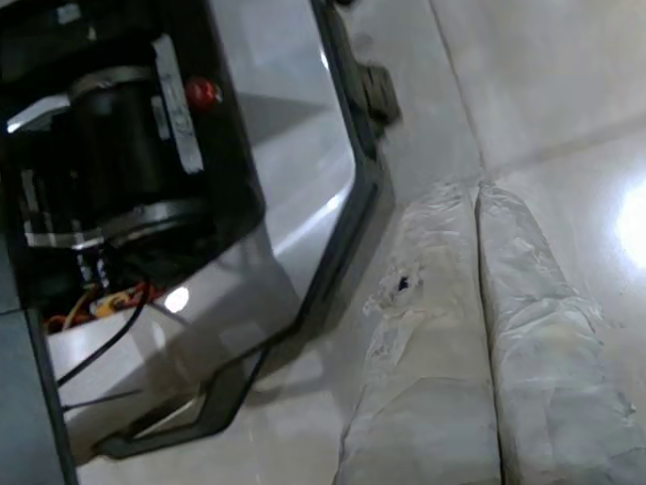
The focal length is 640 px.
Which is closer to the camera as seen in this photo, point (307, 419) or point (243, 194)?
point (243, 194)

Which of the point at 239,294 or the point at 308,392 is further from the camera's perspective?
the point at 308,392

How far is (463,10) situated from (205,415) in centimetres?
48.5

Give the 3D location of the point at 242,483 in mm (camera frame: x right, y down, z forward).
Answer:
(-102, 313, 851)

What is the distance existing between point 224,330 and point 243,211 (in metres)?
0.104

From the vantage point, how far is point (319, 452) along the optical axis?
0.817 meters

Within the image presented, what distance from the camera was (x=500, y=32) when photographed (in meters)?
0.644

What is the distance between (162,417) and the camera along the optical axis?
651 mm

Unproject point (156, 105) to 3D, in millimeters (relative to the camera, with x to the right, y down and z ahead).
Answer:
(-142, -119, 582)

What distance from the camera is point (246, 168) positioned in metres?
0.547

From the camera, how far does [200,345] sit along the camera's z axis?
57.7cm

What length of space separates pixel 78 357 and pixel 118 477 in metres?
0.356

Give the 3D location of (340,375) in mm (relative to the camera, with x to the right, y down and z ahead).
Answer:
(24, 165, 798)

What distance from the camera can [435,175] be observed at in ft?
2.220

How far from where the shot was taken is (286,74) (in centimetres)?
53.3

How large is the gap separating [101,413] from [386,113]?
40.3 centimetres

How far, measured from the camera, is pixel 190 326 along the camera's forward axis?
0.572 meters

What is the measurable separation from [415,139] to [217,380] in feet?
1.028

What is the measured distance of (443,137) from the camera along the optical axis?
0.664 meters

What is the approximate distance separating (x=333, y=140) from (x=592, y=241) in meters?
0.284
